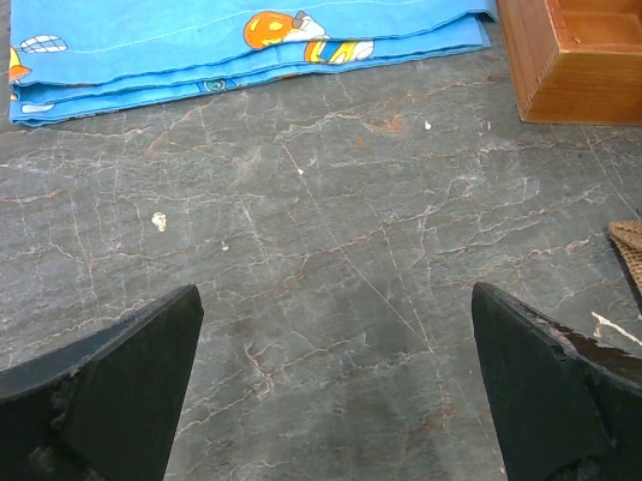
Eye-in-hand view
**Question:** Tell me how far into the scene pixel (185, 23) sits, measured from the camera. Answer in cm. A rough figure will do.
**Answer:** 27

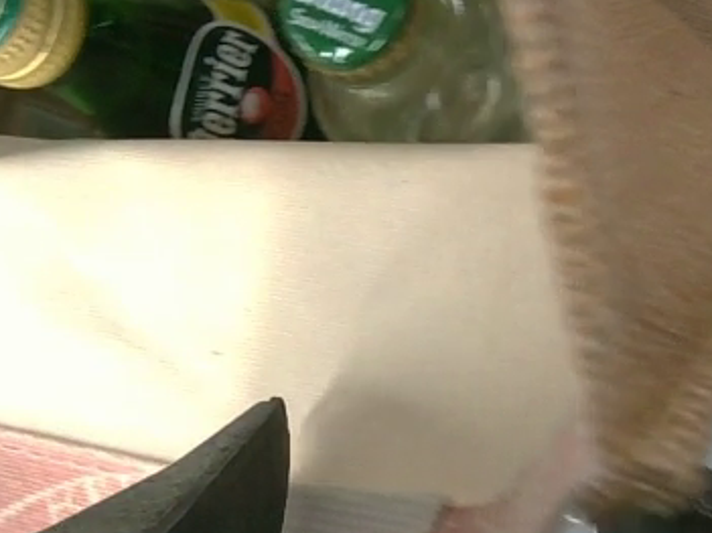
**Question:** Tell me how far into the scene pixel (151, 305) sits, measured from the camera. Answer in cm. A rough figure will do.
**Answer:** 17

